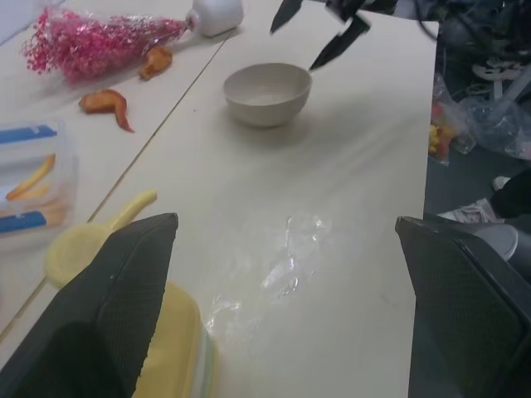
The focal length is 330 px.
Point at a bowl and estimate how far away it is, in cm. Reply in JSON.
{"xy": [260, 107], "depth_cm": 39.7}
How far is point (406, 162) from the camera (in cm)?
40.5
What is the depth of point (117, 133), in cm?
44.9
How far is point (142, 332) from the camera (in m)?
0.073
